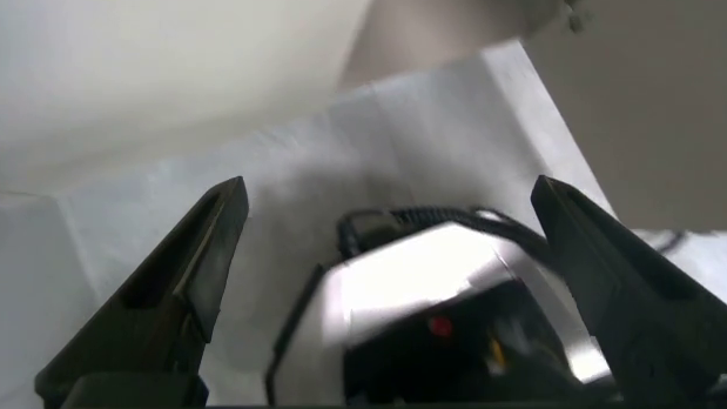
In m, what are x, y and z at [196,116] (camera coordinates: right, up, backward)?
(-0.173, 0.090, -0.393)

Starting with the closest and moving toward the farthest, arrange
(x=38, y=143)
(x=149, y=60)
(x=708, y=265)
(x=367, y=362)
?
1. (x=149, y=60)
2. (x=38, y=143)
3. (x=367, y=362)
4. (x=708, y=265)

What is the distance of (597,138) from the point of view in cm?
64.9

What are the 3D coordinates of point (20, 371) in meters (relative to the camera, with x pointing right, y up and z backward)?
(-0.370, -0.181, -0.407)

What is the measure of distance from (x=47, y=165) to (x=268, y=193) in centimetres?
32.9

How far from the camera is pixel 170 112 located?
35.3 cm

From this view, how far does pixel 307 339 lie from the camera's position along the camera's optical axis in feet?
1.464

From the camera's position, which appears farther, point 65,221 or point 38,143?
point 65,221

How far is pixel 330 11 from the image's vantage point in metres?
0.286

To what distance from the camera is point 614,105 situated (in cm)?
59.4

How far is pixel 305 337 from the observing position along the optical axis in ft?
1.464

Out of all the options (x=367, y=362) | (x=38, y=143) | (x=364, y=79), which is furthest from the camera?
(x=364, y=79)

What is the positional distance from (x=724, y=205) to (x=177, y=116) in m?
0.694

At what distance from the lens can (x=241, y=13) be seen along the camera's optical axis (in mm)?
241

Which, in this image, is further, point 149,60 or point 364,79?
point 364,79

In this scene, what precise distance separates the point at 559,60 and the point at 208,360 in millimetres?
771

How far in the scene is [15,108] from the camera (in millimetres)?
251

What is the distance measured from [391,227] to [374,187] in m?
0.237

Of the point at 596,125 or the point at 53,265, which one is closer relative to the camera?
the point at 53,265

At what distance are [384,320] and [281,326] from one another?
264mm

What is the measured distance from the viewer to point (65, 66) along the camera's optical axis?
8.83 inches

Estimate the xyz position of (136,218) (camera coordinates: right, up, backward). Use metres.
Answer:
(-0.365, -0.022, -0.611)

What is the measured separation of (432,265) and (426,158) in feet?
1.005
